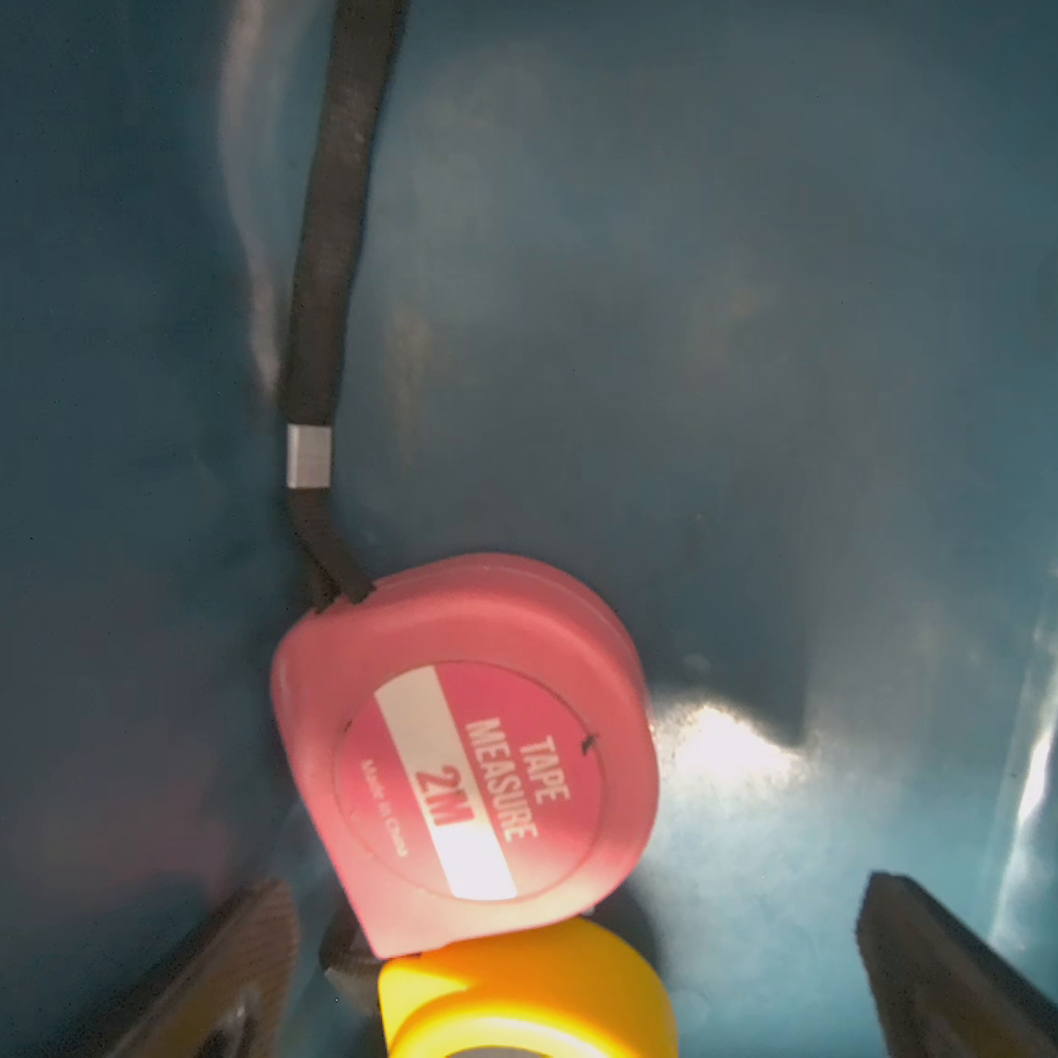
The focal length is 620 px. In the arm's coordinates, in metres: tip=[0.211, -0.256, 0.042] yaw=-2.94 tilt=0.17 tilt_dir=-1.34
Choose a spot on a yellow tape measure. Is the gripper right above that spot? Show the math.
Yellow tape measure: pixel (523, 997)
Going straight down, the gripper lands at: (532, 821)
Offset right in the image ~ -0.002 m
Offset up in the image ~ -0.036 m
Image right, in the arm's axes = (cos(yaw), sin(yaw)) = (cos(-2.94), sin(-2.94)) = (-0.980, -0.200)
Image up, in the arm's axes = (-sin(yaw), cos(yaw)) = (0.200, -0.980)
Move = offset right * image right + offset up * image up = -0.002 * (-0.980, -0.200) + (-0.036) * (0.200, -0.980) = (-0.005, 0.036) m
New position = tip + move = (0.211, -0.256) + (-0.005, 0.036) = (0.206, -0.220) m
Length of the move = sqrt((-0.005)**2 + 0.036**2) = 0.036 m
Lined up (within 0.02 m)? 0.036 >= 0.02, so no
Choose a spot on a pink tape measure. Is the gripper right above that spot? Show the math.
Pink tape measure: pixel (464, 755)
Going straight down, the gripper lands at: (532, 821)
Offset right in the image ~ -0.011 m
Offset up in the image ~ 0.011 m
Image right, in the arm's axes = (cos(yaw), sin(yaw)) = (cos(-2.94), sin(-2.94)) = (-0.980, -0.200)
Image up, in the arm's axes = (-sin(yaw), cos(yaw)) = (0.200, -0.980)
Move = offset right * image right + offset up * image up = -0.011 * (-0.980, -0.200) + 0.011 * (0.200, -0.980) = (0.013, -0.009) m
New position = tip + move = (0.211, -0.256) + (0.013, -0.009) = (0.224, -0.265) m
Length of the move = sqrt(0.013**2 + (-0.009)**2) = 0.016 m
Lined up (within 0.02 m)? 0.016 < 0.02, so yes
